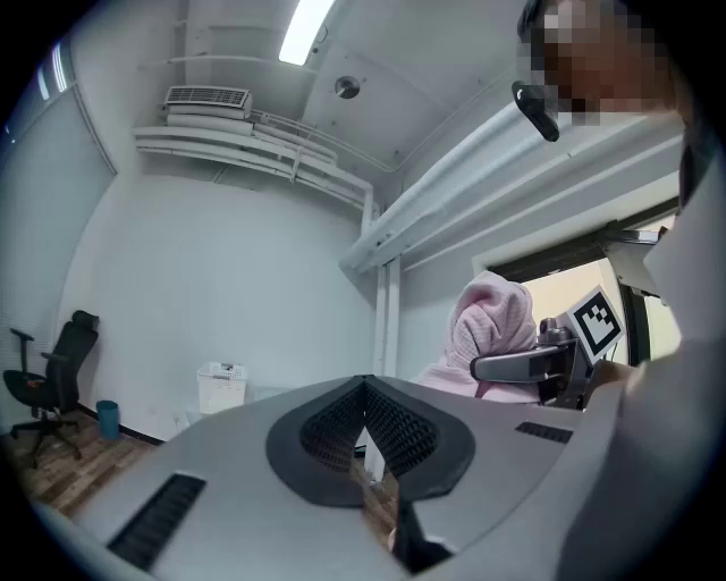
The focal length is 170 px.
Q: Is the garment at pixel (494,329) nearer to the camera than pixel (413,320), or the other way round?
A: garment at pixel (494,329)
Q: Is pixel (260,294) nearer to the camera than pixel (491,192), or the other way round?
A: pixel (491,192)
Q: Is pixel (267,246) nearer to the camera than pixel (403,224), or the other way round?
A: pixel (403,224)
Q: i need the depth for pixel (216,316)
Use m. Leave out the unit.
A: 1.14
